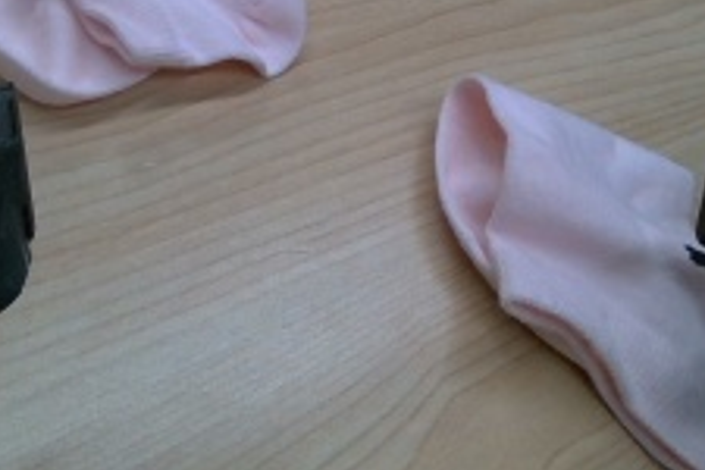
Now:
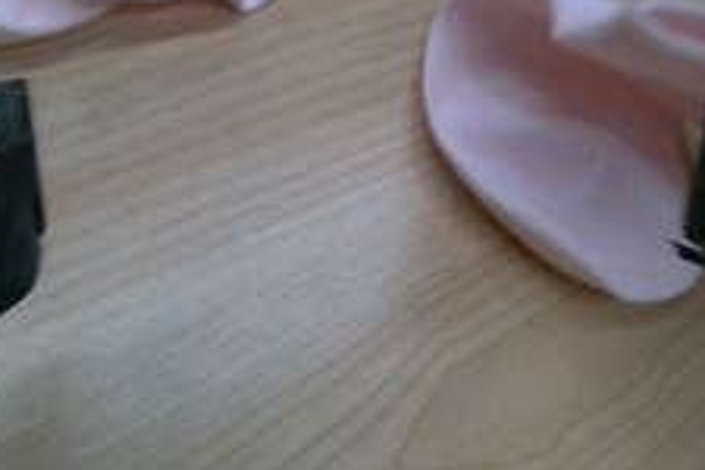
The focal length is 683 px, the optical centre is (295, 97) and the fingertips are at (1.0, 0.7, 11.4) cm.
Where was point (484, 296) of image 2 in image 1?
[480, 334]
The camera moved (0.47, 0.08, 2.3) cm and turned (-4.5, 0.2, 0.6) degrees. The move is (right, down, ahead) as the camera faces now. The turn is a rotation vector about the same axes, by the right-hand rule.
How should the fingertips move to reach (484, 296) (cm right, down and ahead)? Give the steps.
Match in image 1: (480, 334)
Lens distortion: small
With the camera's turn undone = (480, 334) rotated by (4.5, -0.2, -0.6) degrees = (475, 273)
Disparity in y = 273 - 296 = -23 px
Pixels from centre = 273 - 97 = 176 px
Depth = (focal length * move down - pixels from centre * move ahead) / disparity = (683 * 0.08 - 176 * 2.3) / (-23) = (54.64 - 404.8) / (-23) = -350.16 / (-23) = 15.2 cm
Right of the camera = (x - centre x) * depth / focal length = (484 - 295) * 15.2 / 683 = 4.2 cm
Down from the camera = (y - centre y) * depth / focal length = (296 - 97) * 15.2 / 683 = 4.4 cm
From the fingertips = (right, down, depth) - fingertips = (4.2, 4.4, 15.2) - (1.0, 0.7, 11.4) = (3.2, 3.7, 3.8) cm
Would closing now pinch that exact spot? no
